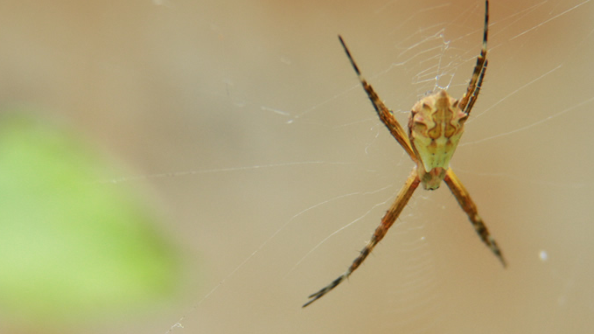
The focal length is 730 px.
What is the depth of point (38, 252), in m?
0.04
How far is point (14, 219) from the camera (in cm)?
4.4
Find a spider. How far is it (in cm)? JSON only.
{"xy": [426, 152], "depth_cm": 8.3}
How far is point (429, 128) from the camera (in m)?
0.08
